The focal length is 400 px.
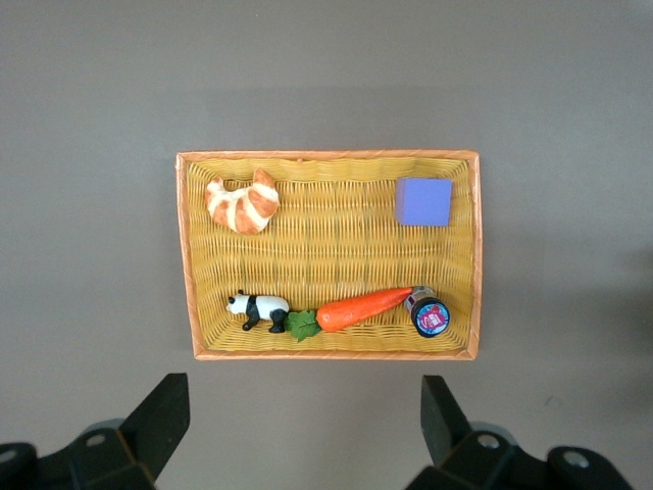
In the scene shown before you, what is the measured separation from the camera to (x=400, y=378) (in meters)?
0.614

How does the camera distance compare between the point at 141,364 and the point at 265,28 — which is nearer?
the point at 265,28

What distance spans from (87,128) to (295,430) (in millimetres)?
554

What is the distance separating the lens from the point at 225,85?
1.832 ft

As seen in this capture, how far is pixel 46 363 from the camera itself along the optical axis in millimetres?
615

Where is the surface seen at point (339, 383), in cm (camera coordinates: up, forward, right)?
(-20.9, 61.6, 1.5)

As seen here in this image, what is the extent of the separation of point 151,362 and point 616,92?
2.610ft

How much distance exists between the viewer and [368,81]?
1.825ft

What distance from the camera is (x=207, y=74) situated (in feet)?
1.826

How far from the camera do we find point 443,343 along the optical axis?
55.7cm

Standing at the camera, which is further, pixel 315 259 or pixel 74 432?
pixel 74 432

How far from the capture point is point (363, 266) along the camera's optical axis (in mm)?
587

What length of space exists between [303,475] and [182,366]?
10.37 inches

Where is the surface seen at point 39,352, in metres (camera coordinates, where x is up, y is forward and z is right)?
(-0.162, 0.613, -0.454)

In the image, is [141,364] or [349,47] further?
[141,364]

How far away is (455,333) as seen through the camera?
1.834 ft

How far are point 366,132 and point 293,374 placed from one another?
381 mm
